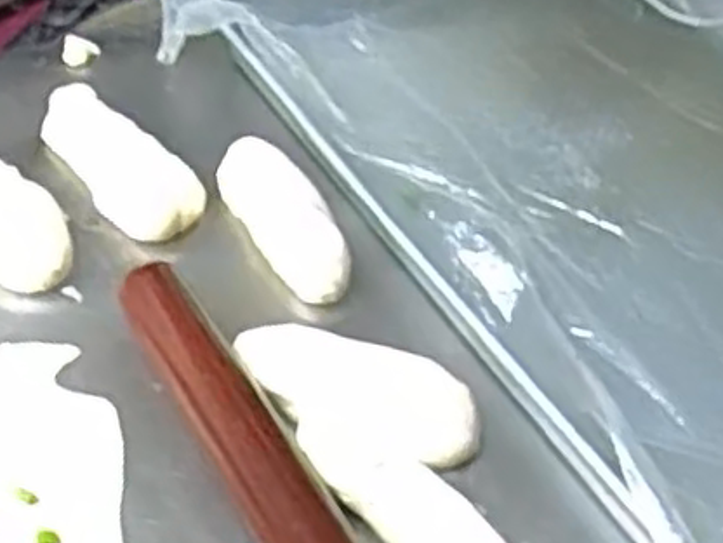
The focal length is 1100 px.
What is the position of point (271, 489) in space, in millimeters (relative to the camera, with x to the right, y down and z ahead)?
(-43, 104, 524)

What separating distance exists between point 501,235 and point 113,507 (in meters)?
0.265

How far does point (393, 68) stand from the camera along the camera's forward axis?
0.860m

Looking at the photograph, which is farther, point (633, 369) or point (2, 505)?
point (633, 369)

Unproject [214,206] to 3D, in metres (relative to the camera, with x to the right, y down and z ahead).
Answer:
(-0.095, -0.042, 0.715)

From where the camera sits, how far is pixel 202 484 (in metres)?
0.547

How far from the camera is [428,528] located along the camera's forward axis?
51.7 centimetres

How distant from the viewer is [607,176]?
29.27 inches

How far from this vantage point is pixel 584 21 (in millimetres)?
865

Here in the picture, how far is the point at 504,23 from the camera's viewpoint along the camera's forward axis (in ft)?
2.824

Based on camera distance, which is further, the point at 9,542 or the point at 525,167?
the point at 525,167

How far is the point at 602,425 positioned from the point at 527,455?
0.217ft

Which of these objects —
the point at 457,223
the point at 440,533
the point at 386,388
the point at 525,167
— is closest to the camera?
the point at 440,533

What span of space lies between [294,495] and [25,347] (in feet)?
0.654

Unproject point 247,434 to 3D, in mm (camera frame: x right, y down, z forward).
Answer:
(-56, 80, 545)

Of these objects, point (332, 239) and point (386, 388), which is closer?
point (386, 388)

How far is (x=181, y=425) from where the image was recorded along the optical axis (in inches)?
22.65

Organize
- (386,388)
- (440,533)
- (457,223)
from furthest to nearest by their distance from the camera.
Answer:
1. (457,223)
2. (386,388)
3. (440,533)

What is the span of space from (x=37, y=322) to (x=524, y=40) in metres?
0.433

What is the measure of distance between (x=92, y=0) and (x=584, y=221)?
4.444ft

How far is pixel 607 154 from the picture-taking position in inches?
29.91

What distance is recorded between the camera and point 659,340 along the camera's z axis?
64.8 centimetres
